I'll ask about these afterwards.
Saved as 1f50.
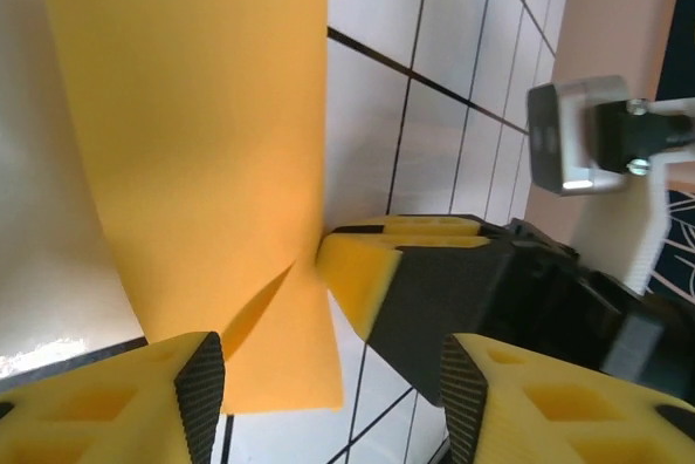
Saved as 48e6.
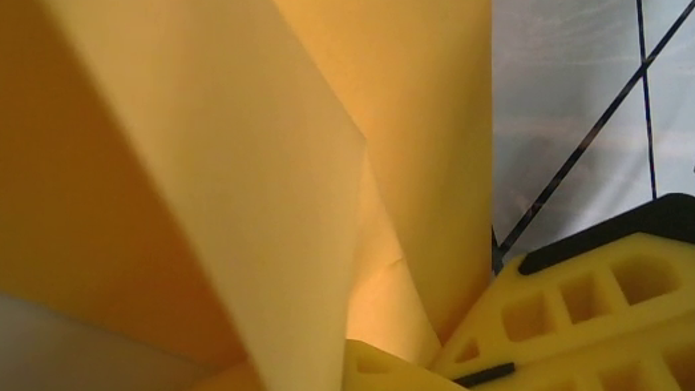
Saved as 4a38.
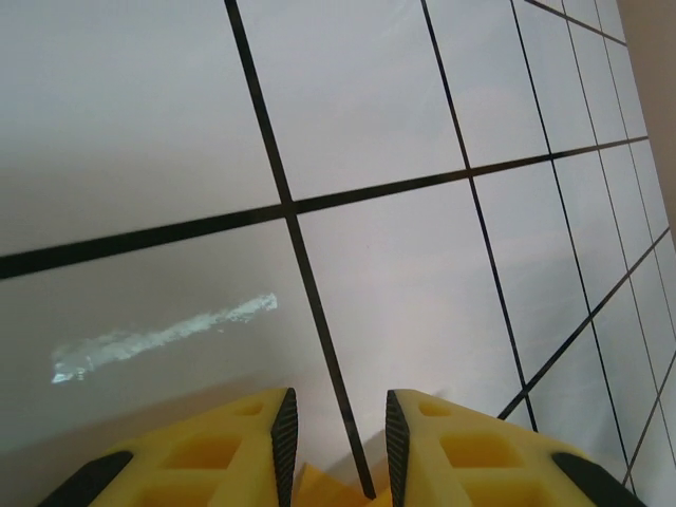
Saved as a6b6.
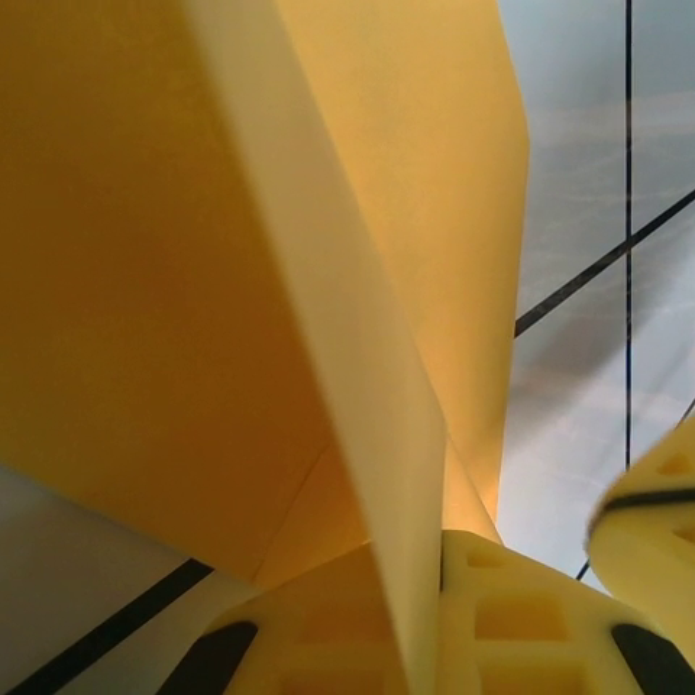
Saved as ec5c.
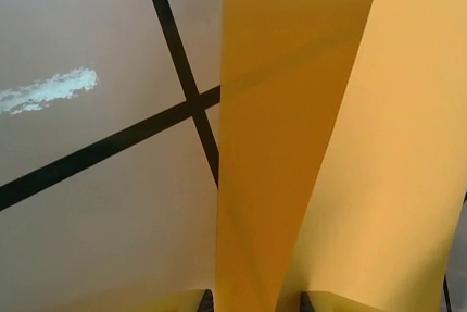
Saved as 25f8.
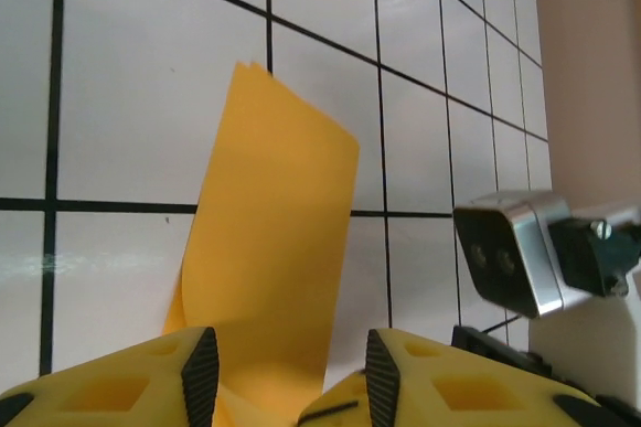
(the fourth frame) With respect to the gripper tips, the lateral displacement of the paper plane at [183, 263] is 2.7 cm left.
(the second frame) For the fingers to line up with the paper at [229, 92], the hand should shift 1.2 cm left.
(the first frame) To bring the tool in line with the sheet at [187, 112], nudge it left.
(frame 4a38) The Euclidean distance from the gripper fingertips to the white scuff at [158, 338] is 4.3 cm.
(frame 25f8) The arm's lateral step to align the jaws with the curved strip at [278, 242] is 0.6 cm left.
